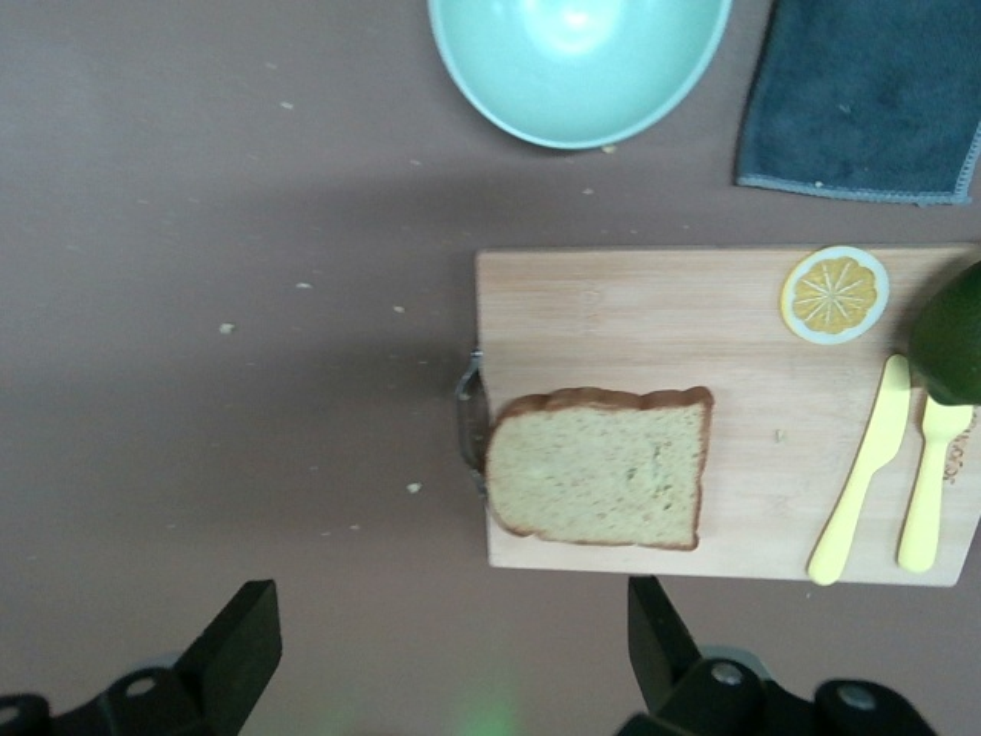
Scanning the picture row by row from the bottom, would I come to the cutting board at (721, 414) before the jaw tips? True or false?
False
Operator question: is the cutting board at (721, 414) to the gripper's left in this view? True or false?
False
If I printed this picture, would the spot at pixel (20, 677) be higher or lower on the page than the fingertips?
Lower
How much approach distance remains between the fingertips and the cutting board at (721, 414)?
21.4 cm
